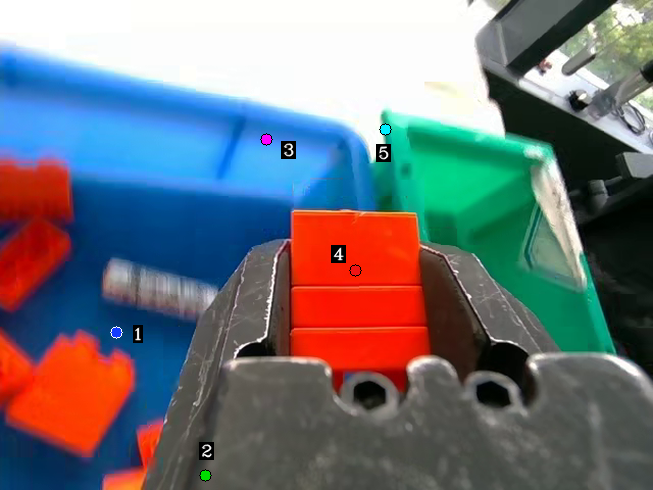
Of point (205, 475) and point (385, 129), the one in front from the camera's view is point (205, 475).
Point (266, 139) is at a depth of 19.8 cm.
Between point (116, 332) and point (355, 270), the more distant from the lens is point (116, 332).
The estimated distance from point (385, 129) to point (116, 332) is 14.7 cm.
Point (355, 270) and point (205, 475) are 5.7 cm apart.
